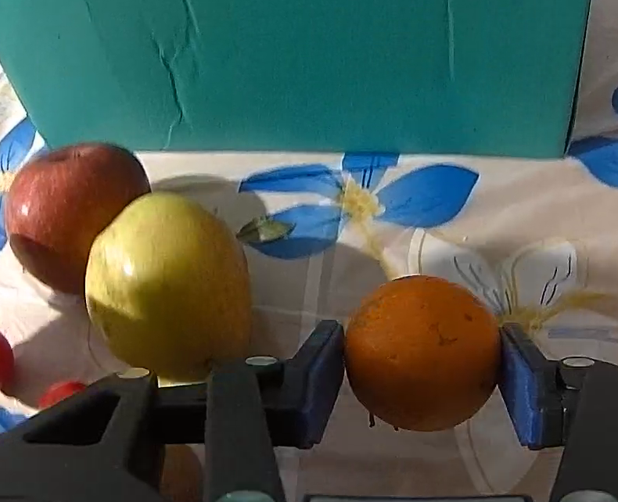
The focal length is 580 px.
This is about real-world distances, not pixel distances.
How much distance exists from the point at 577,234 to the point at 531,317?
46 millimetres

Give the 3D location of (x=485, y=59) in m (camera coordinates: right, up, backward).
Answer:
(0.067, 0.074, -0.210)

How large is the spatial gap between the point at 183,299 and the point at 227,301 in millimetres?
16

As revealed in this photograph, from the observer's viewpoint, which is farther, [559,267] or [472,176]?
[472,176]

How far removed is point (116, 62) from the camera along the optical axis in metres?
0.25

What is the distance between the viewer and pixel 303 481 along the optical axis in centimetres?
18.7

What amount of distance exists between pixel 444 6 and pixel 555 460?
165mm

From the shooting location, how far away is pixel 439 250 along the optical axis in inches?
9.05

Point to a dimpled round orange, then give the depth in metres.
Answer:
[421, 350], 0.115 metres

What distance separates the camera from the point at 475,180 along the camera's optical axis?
0.25m

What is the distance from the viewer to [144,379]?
0.307ft

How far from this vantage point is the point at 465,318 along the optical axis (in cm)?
11.8

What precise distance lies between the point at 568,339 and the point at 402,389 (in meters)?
0.11

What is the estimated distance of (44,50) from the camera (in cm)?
24.9

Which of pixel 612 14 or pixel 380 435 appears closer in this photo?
pixel 380 435

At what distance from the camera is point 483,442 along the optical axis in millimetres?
182

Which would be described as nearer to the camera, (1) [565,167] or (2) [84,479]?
(2) [84,479]

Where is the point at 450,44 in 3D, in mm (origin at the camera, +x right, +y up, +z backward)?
(53, 79, -208)
